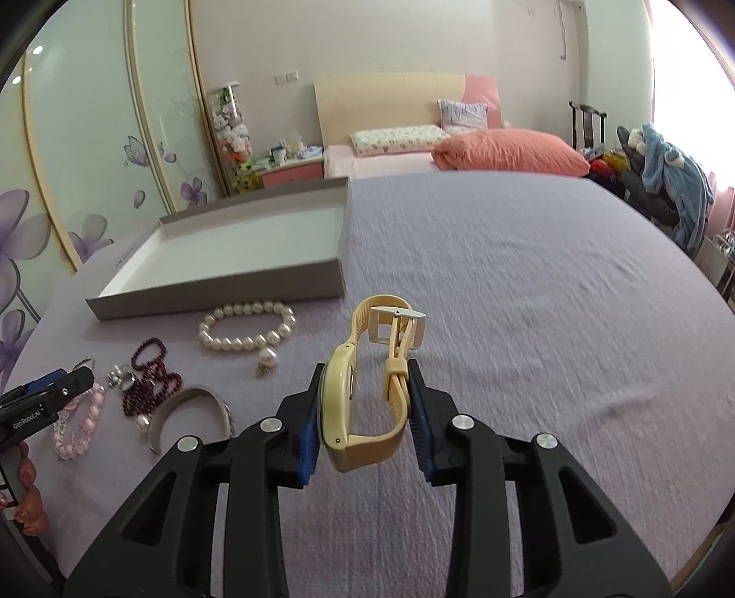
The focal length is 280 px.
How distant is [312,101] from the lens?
175.0cm

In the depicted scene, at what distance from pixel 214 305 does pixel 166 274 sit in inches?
5.36

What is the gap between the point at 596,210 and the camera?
0.320 m

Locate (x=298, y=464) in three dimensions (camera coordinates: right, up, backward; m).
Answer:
(-0.017, -0.042, -0.062)

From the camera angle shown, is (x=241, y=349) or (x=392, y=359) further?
(x=241, y=349)

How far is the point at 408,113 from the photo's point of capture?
1.828 meters

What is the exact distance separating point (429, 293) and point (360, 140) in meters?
1.792

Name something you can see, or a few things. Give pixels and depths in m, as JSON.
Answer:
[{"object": "yellow watch", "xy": [363, 405], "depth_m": 0.152}, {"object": "lilac-covered bench", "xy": [528, 298], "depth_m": 0.199}]

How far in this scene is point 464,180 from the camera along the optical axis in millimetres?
408

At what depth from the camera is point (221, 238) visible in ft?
1.090

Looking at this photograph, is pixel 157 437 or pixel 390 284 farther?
pixel 390 284

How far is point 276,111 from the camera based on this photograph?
68.98 inches

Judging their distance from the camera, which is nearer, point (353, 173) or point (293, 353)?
point (293, 353)

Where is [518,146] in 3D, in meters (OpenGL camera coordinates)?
(0.668, 0.667, -0.983)

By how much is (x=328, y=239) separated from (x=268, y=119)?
2116 mm

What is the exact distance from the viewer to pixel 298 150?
185.4cm

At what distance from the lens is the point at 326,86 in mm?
1648

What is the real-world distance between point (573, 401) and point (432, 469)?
5.08 inches
